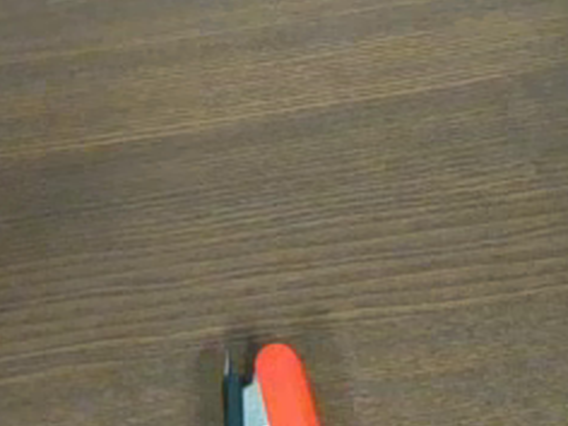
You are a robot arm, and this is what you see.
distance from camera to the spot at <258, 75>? 38 cm.
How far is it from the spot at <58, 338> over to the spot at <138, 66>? 14 cm.
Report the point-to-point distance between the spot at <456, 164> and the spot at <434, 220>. 3 cm.
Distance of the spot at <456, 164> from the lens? 34 cm.
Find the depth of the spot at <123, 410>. 33 cm.
